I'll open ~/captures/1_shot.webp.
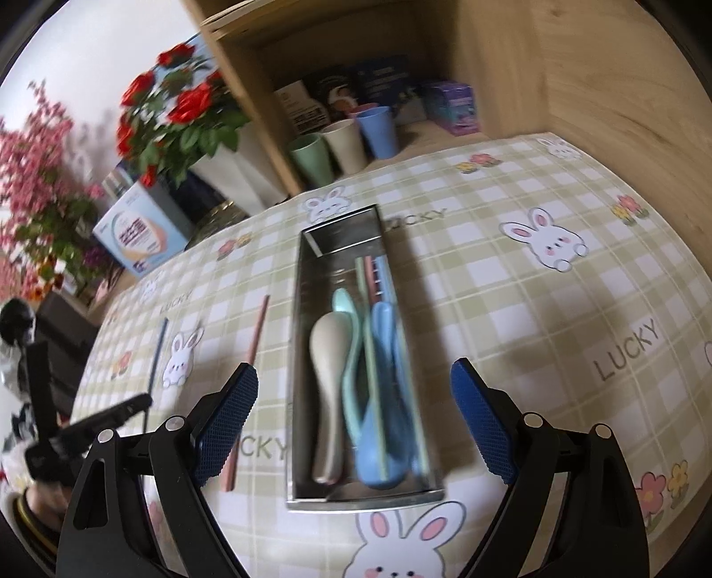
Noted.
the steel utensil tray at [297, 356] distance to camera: 20.6cm
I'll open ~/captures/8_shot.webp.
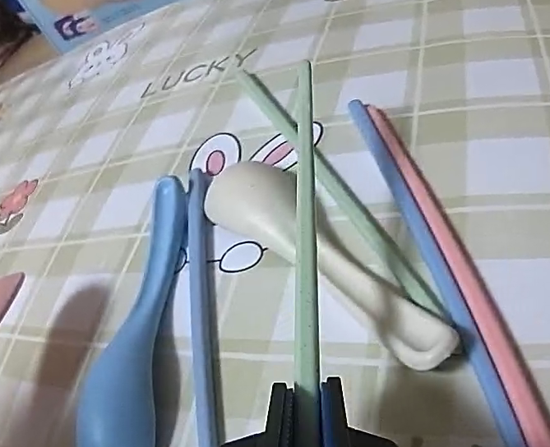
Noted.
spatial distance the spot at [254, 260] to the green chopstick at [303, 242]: 5.6cm
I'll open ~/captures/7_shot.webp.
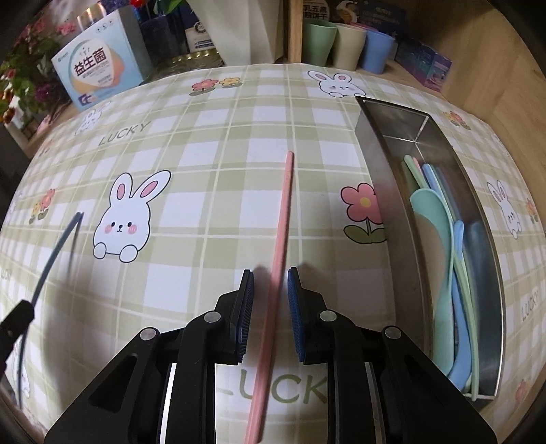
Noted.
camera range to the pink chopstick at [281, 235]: 14.3cm
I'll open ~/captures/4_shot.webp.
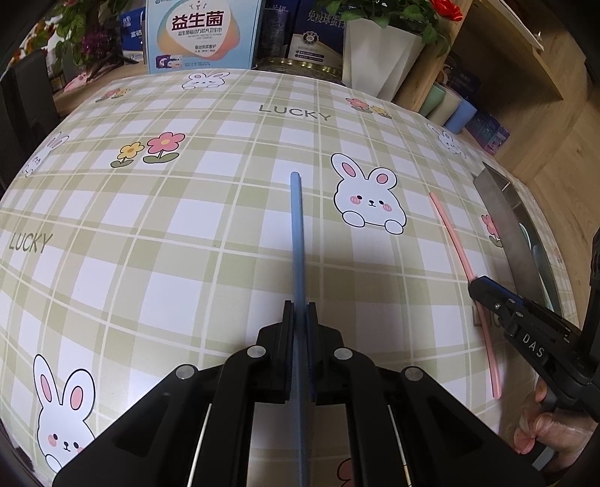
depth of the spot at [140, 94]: 24.1cm
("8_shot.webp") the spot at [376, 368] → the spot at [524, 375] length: 4.6cm
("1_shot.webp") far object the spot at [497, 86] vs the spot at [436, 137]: the spot at [436, 137]
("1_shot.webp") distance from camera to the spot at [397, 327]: 20.5cm
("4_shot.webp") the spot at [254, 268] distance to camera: 14.0cm
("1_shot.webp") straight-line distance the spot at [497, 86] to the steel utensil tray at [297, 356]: 52.9cm
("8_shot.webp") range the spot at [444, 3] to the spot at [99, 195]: 24.2cm
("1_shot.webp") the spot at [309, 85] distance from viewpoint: 48.4cm
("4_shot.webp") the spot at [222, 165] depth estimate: 18.1cm
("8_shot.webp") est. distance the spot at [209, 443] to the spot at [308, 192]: 8.8cm
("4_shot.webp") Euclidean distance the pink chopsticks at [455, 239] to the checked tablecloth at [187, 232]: 23.8cm
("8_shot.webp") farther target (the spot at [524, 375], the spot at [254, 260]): the spot at [254, 260]
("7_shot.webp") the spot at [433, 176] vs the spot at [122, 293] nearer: the spot at [122, 293]
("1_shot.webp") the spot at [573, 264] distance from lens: 20.3cm
